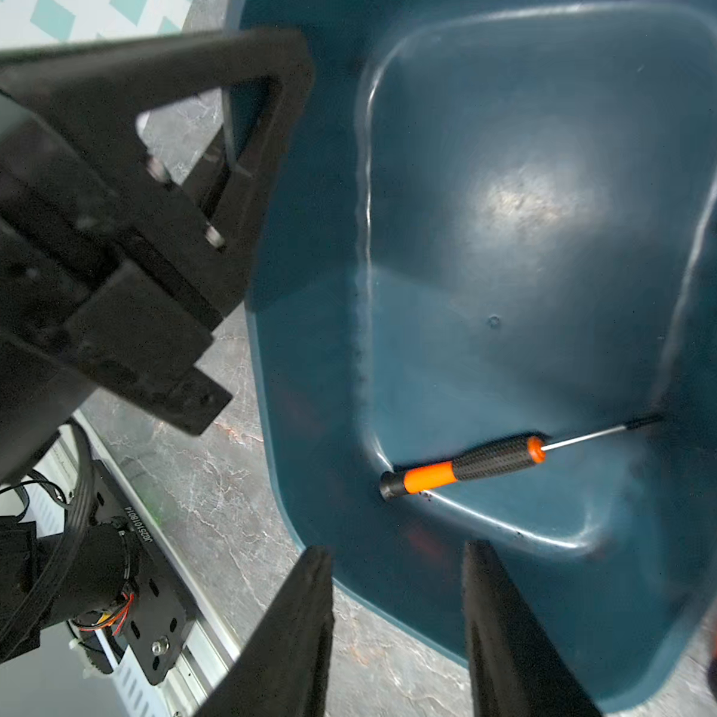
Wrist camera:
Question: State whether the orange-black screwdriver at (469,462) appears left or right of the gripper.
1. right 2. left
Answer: 1. right

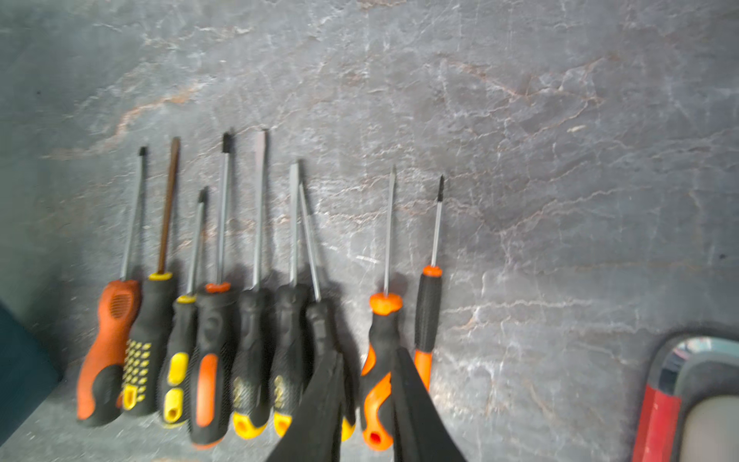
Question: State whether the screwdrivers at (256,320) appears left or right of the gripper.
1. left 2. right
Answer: 1. left

